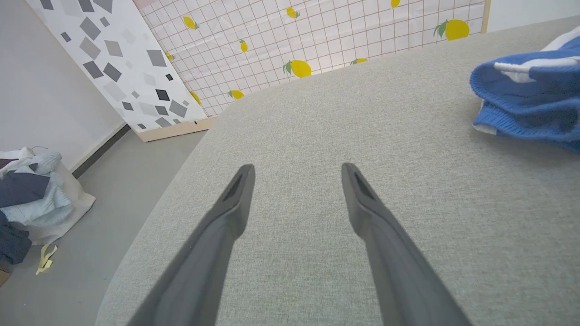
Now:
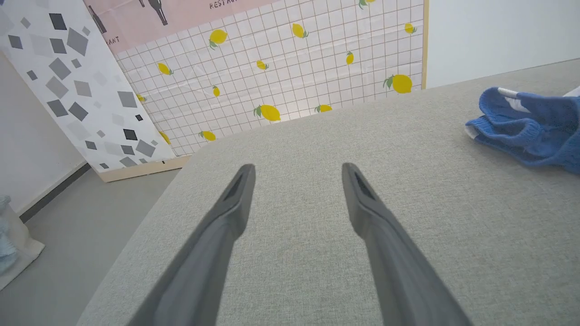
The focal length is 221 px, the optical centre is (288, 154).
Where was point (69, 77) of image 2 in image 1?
[100, 37]
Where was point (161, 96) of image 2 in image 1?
[188, 53]
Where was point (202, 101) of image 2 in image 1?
[229, 57]
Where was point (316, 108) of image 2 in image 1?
[352, 63]
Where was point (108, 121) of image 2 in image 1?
[141, 81]
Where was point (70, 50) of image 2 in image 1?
[97, 8]
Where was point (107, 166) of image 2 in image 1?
[144, 127]
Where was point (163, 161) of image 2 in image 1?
[195, 121]
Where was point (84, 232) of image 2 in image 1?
[129, 187]
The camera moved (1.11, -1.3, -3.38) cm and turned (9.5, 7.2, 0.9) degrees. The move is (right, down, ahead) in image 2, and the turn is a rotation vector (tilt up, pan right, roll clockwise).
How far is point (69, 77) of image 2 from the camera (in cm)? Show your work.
In image 1: (100, 37)
Lens distortion: too large to triangulate
Depth ≈ 96.0 cm
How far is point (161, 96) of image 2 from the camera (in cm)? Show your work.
In image 1: (188, 53)
Lens distortion: small
Without the rotation = (188, 53) rotated by (-9.5, -7.2, -0.9) degrees = (158, 91)
Disparity in y = 91 − 96 = -5 px, too small to triangulate
Depth ≈ 100.3 cm
